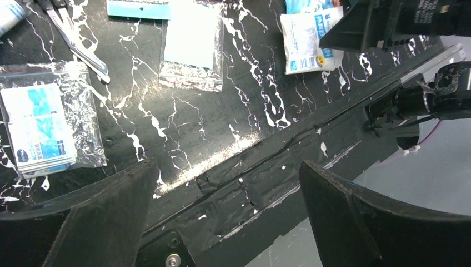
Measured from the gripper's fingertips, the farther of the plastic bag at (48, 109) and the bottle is the bottle.
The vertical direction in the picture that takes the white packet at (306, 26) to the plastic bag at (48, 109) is down.
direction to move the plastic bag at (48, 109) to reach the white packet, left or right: right
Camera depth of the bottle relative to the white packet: closer.
